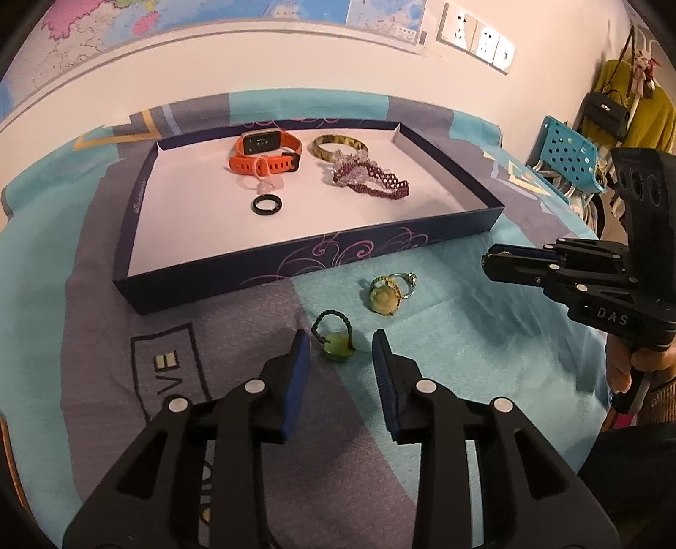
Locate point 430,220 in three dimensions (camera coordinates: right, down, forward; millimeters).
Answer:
(61, -35, 166)

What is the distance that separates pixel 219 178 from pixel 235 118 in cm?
15.4

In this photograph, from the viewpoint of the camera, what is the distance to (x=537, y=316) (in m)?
0.167

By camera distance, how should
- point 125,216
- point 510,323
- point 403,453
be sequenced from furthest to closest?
1. point 510,323
2. point 125,216
3. point 403,453

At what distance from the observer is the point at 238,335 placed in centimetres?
12.5

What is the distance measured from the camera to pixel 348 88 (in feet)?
1.113

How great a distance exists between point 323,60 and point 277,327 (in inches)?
14.70

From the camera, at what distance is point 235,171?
0.208m

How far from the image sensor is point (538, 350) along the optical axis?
0.483 feet

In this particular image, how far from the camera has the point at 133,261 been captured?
135mm

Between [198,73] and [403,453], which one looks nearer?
[403,453]

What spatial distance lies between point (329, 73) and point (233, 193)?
10.69 inches

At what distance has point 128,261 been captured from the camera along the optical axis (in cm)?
11.1

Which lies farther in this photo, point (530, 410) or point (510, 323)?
point (510, 323)

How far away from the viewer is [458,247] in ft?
0.654

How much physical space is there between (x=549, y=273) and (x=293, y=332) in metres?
0.154

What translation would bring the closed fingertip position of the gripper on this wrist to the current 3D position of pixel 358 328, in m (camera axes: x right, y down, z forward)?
(0.010, -0.004, 0.010)

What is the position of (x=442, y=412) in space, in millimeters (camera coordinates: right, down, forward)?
(29, 40, 63)

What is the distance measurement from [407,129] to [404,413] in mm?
327

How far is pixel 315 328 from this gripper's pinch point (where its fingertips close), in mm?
15

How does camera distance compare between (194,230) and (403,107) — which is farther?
(403,107)

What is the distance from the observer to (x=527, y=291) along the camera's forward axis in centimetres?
18.4

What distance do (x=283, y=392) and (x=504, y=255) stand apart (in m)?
0.152

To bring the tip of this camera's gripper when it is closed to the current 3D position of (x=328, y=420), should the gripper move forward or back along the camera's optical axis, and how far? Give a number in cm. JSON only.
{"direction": "back", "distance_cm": 2.4}

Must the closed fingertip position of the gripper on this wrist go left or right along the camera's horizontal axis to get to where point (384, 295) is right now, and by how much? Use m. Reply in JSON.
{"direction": "right", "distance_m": 0.025}

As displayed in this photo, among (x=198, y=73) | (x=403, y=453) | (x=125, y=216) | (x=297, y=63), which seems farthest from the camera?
(x=297, y=63)

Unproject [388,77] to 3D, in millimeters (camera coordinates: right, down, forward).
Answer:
(82, -329, 343)
